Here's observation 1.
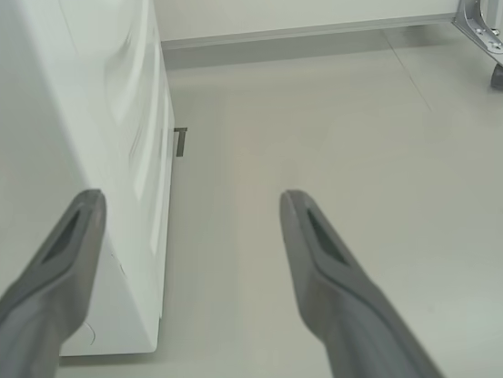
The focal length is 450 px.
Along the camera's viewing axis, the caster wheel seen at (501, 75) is 844 mm out.
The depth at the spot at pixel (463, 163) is 719 mm.
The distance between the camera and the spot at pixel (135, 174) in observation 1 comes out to 447 mm.
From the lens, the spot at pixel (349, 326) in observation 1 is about 79 mm away.
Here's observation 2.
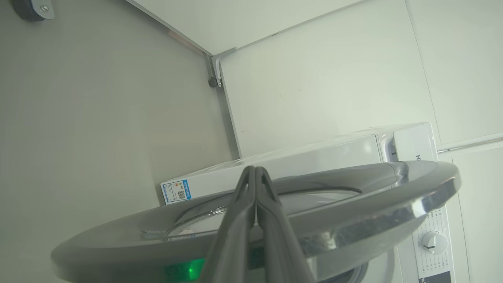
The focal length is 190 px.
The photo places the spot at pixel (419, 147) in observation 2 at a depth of 372 mm.
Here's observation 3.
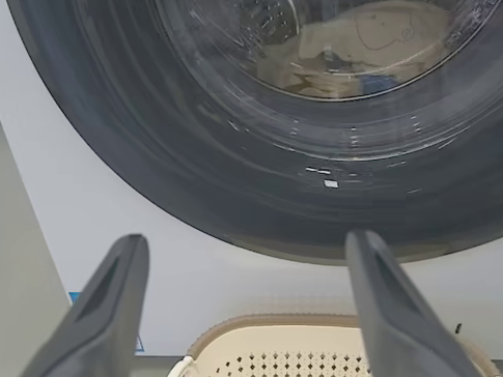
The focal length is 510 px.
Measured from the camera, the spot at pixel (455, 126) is 388 mm away.
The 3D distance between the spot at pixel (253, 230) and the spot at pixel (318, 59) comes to 148 mm.
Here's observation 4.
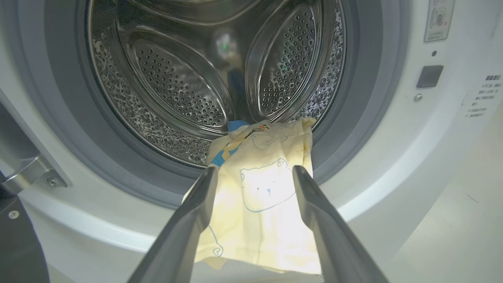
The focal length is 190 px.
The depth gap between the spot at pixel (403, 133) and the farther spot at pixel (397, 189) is 34 mm.
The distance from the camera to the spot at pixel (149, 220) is 231 mm.
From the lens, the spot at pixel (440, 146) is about 188 mm away.
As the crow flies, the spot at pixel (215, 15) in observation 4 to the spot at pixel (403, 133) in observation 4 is 418 mm.
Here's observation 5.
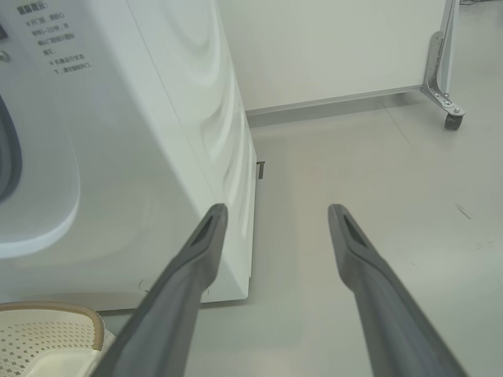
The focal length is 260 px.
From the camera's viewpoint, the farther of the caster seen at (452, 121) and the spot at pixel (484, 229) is the caster seen at (452, 121).
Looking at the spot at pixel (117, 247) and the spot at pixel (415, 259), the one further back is the spot at pixel (415, 259).
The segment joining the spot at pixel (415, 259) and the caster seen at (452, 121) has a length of 492 mm.
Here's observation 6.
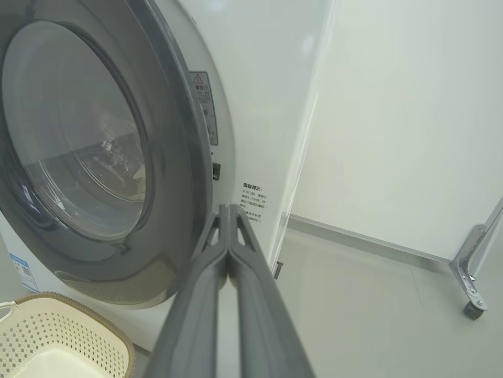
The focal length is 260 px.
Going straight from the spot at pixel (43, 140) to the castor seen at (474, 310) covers 1148 mm.
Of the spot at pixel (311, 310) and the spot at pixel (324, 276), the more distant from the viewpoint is the spot at pixel (324, 276).
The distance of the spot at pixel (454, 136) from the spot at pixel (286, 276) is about 621 mm.
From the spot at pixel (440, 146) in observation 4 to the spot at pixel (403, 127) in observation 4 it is 50 mm.
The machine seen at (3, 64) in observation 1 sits 226 mm from the camera.
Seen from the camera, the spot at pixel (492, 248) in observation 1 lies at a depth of 597 mm.
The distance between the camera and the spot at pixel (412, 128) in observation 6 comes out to 801 mm.
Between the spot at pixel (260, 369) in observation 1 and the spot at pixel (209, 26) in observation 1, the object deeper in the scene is the spot at pixel (209, 26) in observation 1.
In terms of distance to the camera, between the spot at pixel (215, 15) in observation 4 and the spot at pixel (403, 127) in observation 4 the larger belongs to the spot at pixel (215, 15) in observation 4.
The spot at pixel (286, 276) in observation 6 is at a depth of 819 mm.
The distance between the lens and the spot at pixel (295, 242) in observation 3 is 422 mm.
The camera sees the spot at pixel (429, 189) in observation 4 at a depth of 218 mm.
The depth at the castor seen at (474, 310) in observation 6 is 777 mm.
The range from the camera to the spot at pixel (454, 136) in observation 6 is 784 mm.
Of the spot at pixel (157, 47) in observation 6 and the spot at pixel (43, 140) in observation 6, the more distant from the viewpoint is the spot at pixel (43, 140) in observation 6.
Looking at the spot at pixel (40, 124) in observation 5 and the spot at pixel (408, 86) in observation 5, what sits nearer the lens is the spot at pixel (40, 124) in observation 5.
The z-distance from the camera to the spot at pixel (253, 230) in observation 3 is 419 mm.
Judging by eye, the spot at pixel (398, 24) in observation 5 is 708 mm from the camera.
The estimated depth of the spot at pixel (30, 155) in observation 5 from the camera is 271 mm.
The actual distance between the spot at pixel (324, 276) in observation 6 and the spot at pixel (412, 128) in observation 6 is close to 510 mm.
